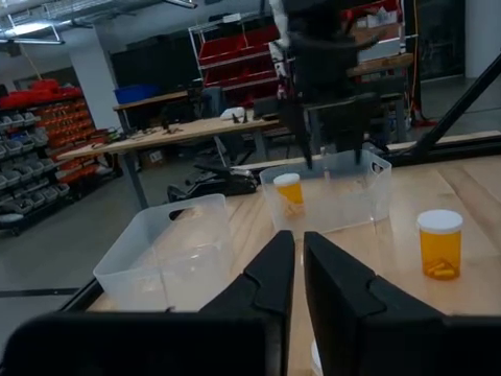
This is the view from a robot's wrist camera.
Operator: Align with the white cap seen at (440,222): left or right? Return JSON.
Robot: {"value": "right"}
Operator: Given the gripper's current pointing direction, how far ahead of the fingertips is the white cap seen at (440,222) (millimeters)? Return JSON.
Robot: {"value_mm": 231}
